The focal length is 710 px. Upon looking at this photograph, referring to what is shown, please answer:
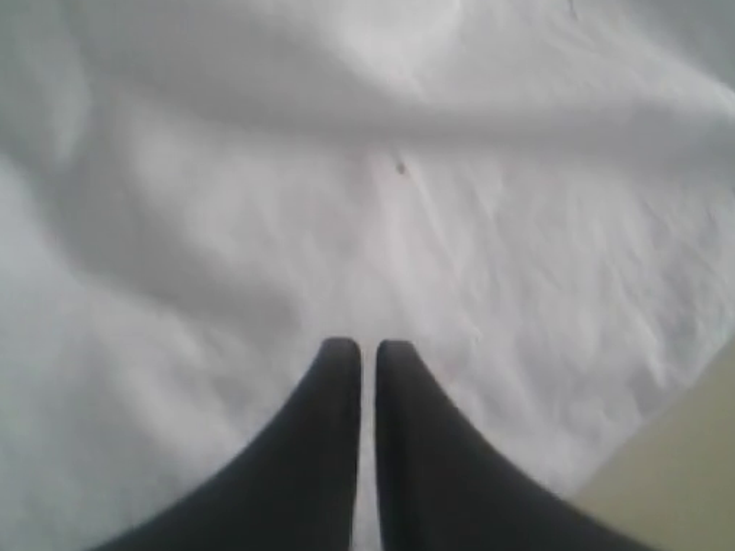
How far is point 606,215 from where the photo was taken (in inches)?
9.03

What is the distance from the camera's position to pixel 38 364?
0.439 ft

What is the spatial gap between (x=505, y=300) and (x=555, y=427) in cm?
4.5

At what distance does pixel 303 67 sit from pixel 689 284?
0.544ft

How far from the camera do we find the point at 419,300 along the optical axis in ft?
0.602

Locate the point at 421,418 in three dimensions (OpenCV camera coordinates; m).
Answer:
(0.007, 0.018, 0.090)

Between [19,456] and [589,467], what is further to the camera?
[589,467]

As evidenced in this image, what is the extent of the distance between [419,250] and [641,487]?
12.9cm

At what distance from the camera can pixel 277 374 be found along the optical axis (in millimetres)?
159

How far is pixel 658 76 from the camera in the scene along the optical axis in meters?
0.238

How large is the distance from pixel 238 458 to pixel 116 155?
8.0 cm

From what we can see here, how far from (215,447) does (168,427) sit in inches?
0.44

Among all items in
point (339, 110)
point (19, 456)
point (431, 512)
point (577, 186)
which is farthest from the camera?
point (577, 186)

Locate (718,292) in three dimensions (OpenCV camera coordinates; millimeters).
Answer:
(129, 6, 262)

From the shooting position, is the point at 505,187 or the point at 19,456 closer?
the point at 19,456

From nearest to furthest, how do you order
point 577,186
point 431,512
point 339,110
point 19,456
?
1. point 431,512
2. point 19,456
3. point 339,110
4. point 577,186

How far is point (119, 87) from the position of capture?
0.140 metres

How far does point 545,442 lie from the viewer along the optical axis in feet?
0.706

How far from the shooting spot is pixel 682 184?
9.79 inches

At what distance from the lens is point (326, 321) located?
0.167 m

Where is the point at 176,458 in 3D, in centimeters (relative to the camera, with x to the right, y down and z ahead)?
(-3.8, 3.7, 14.7)

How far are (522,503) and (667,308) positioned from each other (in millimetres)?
197

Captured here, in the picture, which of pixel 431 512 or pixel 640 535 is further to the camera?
pixel 640 535
